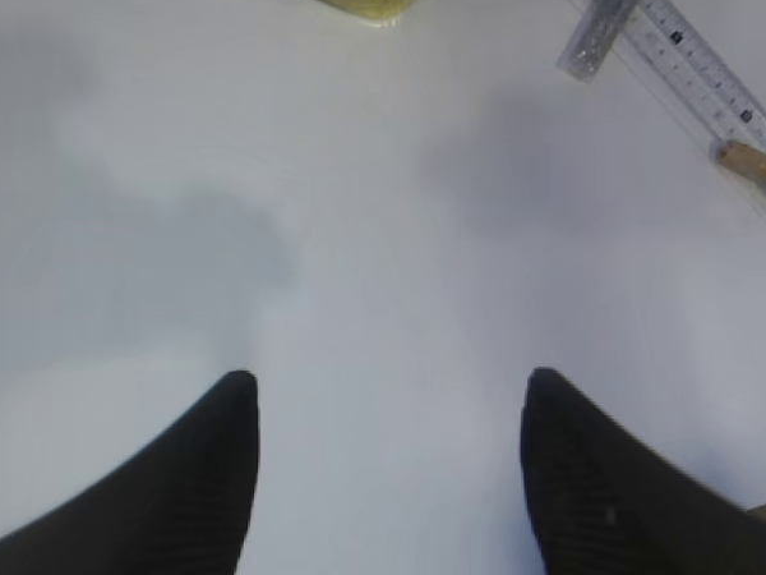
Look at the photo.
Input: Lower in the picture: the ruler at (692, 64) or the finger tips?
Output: The finger tips are lower in the picture.
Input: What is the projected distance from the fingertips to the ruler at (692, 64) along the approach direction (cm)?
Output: 22.7cm forward.
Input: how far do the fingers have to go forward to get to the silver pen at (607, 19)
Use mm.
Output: It's 231mm.
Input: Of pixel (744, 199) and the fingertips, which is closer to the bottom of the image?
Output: The fingertips are closer to the bottom edge than pixel (744, 199).
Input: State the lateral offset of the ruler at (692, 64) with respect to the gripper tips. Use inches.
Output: Close to 6.0in right.
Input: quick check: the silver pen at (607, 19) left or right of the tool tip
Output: Right, I think.
